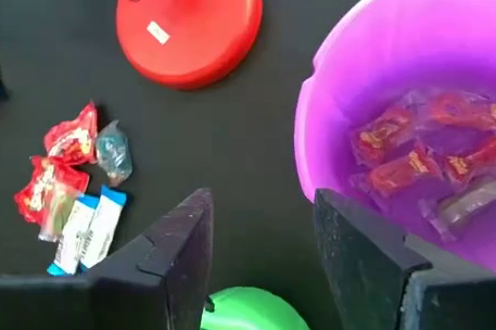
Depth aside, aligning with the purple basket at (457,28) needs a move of 5.0 inches to the right and 1.8 inches up.
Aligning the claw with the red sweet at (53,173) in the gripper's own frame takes 8.3 inches to the left and 4.3 inches down.
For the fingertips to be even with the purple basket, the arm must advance 5.3 inches.
